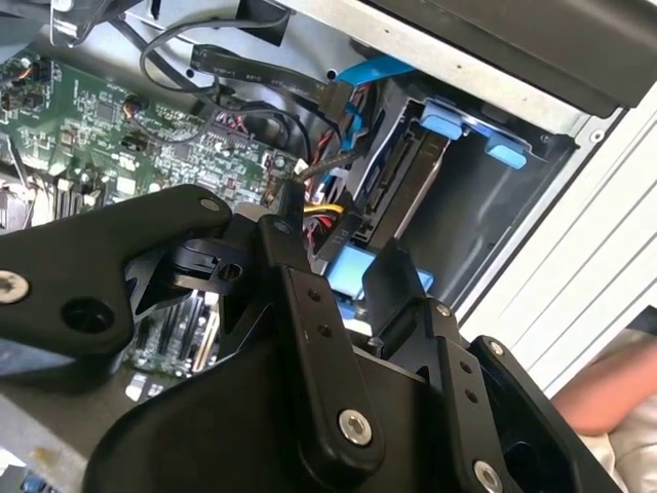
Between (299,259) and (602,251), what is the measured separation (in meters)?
0.383

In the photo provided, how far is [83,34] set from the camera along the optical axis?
155mm

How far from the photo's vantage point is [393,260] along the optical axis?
0.151 meters

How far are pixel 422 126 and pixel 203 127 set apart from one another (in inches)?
7.30

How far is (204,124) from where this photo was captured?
29.7 centimetres

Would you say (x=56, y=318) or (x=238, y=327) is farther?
(x=238, y=327)

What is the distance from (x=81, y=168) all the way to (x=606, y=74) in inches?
13.49

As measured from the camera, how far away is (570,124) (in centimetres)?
15.1

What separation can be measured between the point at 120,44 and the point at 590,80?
0.292 metres

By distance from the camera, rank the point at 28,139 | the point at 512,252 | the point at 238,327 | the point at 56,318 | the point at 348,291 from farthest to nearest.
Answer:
the point at 28,139
the point at 348,291
the point at 512,252
the point at 238,327
the point at 56,318

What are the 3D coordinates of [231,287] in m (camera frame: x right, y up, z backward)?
(-0.026, -0.012, -0.112)

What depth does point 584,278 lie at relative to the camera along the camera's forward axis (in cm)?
39.7

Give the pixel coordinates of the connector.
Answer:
(332,244)

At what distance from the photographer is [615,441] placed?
0.573 meters

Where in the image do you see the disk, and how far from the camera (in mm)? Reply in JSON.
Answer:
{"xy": [404, 191], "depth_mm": 186}

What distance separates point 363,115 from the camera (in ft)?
0.675

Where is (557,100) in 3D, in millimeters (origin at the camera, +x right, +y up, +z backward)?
(84, 53, -147)

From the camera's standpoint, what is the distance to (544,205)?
17.1 centimetres

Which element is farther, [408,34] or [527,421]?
[408,34]
